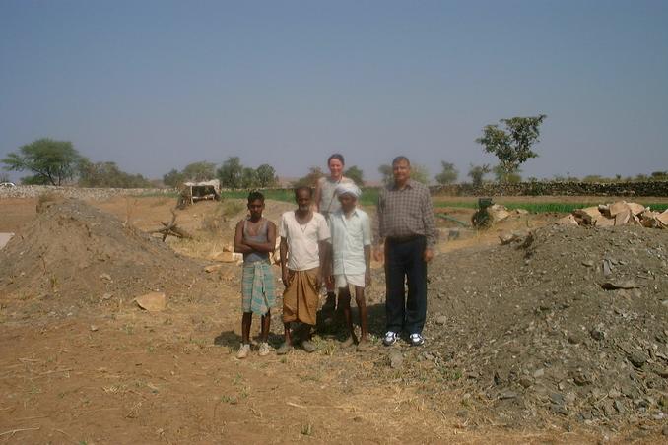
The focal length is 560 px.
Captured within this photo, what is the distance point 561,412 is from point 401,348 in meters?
1.52

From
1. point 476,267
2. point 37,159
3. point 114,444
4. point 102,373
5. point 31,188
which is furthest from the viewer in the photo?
point 37,159

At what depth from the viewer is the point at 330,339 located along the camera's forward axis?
514cm

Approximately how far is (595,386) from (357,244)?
79.6 inches

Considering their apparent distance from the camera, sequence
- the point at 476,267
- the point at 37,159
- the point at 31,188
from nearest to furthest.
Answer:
the point at 476,267 → the point at 31,188 → the point at 37,159

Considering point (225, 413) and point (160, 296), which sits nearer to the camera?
point (225, 413)

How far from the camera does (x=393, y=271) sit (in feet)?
15.5

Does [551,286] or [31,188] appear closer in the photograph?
[551,286]

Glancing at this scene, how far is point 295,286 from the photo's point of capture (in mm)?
4715

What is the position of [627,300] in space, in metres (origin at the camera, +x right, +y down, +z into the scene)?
(2.27, 0.61, 4.31)

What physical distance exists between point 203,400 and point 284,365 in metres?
0.92

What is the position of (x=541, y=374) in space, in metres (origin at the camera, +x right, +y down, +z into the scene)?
(1.39, 1.02, 3.74)

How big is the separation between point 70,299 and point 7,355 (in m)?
2.13

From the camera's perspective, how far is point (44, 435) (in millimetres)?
3172

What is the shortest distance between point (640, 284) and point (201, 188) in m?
24.3

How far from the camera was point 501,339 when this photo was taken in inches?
171

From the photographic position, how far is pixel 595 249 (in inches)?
198

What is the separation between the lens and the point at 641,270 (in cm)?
461

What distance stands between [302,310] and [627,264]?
275cm

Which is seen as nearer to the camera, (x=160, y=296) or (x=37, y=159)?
(x=160, y=296)

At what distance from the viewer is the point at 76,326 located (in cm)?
586

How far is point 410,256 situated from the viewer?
464cm

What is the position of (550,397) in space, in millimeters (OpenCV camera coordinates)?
(1379, 1115, 3557)
